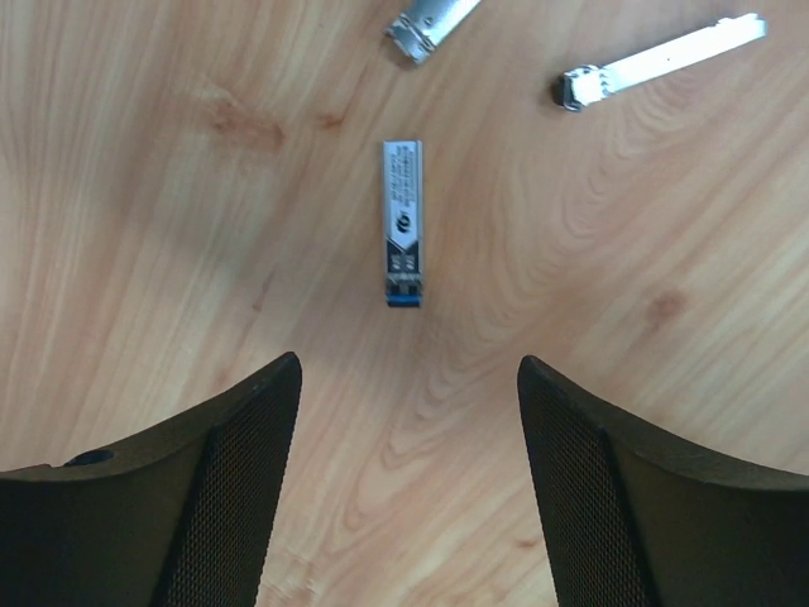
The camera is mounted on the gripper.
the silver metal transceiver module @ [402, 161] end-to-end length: 6 centimeters.
